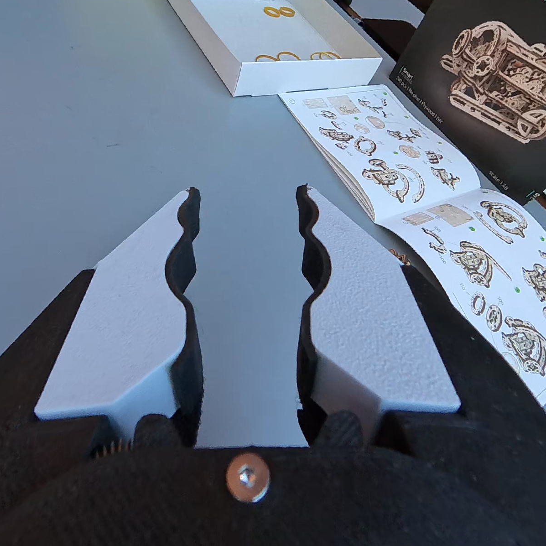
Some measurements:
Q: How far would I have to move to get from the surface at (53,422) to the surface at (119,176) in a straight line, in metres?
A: 0.198 metres.
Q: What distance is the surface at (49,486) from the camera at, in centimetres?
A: 5.3 centimetres.
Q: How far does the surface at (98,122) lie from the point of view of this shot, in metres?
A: 0.244 metres.
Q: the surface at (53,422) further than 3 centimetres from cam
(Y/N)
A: Y.
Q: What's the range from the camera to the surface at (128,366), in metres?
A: 0.071 metres.
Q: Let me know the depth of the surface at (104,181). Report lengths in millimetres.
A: 222 millimetres.
